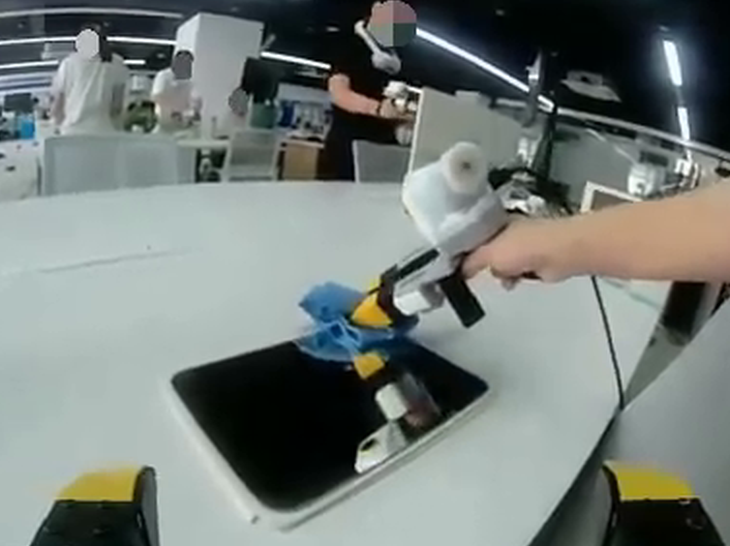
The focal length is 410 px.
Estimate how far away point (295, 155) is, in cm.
392.1
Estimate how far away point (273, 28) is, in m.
4.89
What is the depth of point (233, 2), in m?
4.30
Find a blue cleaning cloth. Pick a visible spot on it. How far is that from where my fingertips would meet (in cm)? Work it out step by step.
Where the fingertips would meet: at (360, 465), depth: about 12.4 cm
Blue cleaning cloth: at (335, 339), depth: about 40.4 cm
Ahead = object depth - fingertip depth = 40.4 - 12.4 = 28.0 cm
Right of the fingertips: about -3.0 cm
Down from the fingertips: about -1.8 cm
Total distance = sqrt(ahead^2 + right^2 + down^2) = sqrt(28.0^2 + (-3.0)^2 + (-1.8)^2) = 28.2 cm
